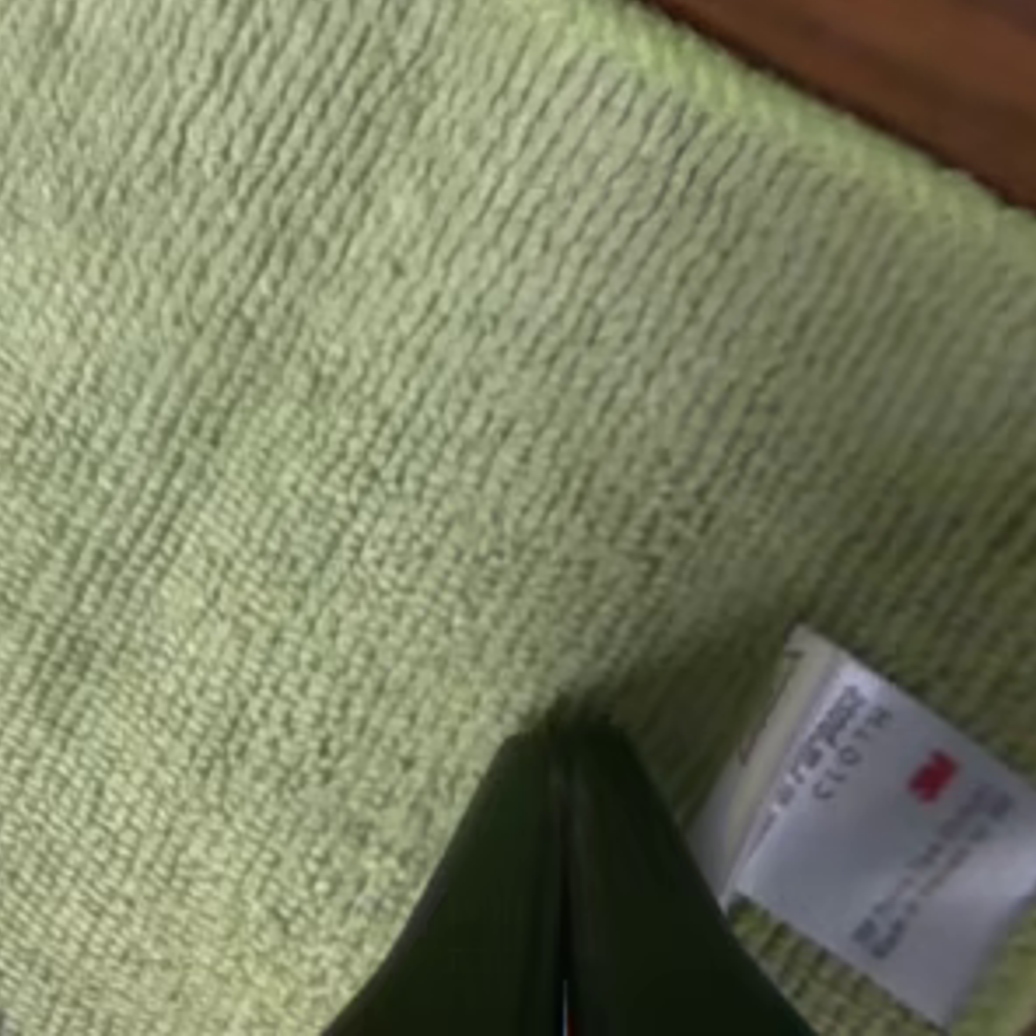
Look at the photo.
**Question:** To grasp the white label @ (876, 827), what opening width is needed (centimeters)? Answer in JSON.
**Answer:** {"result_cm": 2.6}

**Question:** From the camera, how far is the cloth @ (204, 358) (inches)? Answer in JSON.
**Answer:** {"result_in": 3.9}

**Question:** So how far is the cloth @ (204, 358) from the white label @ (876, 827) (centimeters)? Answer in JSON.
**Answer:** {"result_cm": 6.9}

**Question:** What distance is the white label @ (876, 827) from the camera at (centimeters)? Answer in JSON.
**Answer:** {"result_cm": 9.3}

